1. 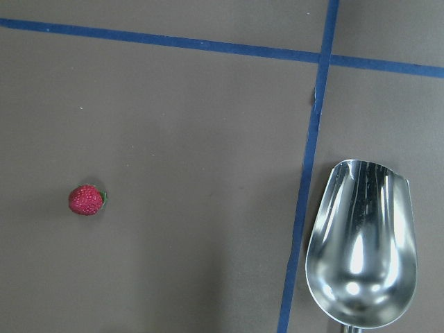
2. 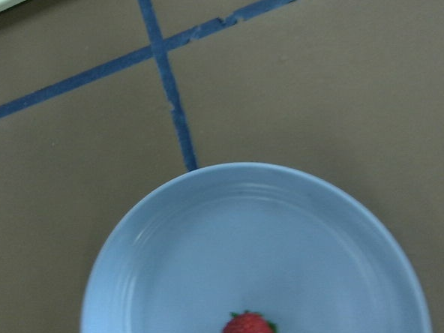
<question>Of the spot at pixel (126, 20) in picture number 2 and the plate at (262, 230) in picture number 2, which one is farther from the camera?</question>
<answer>spot at pixel (126, 20) in picture number 2</answer>
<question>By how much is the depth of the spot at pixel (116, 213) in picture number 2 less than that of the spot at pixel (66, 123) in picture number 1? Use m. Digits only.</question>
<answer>0.096</answer>
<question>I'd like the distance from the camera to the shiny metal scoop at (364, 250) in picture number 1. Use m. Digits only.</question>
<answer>0.300</answer>
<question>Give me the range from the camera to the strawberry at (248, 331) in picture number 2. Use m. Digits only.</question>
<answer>0.206</answer>
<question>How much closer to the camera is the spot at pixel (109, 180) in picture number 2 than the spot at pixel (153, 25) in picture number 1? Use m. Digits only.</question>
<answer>0.082</answer>
